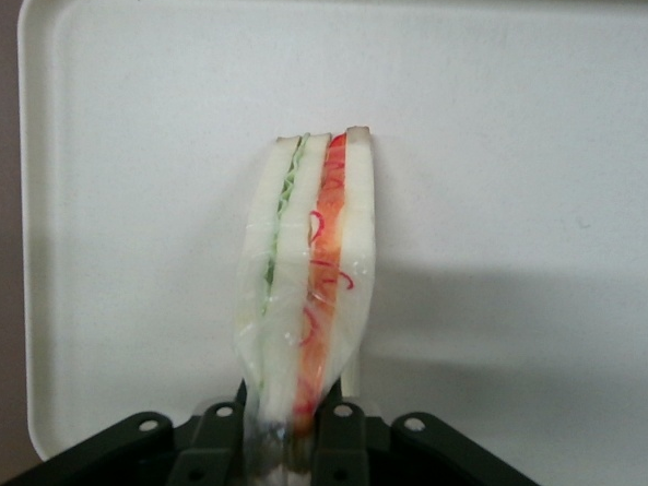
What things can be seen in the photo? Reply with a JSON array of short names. ["wrapped sandwich", "white tray", "black gripper"]
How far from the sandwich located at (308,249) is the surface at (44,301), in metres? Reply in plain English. About 0.174 m apart.
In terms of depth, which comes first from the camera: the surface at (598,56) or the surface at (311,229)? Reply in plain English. I'd say the surface at (311,229).
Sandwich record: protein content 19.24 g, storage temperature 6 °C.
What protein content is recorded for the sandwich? The sandwich's recorded protein content is 19.24 g.
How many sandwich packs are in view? Just one.
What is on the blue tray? The tray is white, not blue; a wrapped sandwich is on it.
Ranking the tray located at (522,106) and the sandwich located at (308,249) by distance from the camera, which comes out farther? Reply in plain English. The tray is further.
